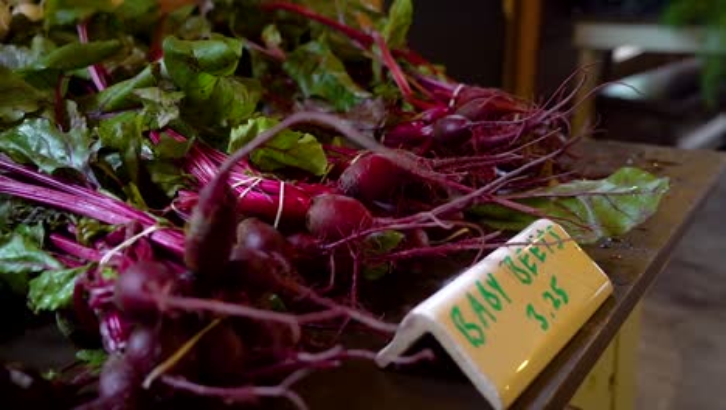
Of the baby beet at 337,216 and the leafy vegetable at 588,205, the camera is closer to the baby beet.
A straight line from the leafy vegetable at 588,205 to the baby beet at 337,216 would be 19.4 cm long.
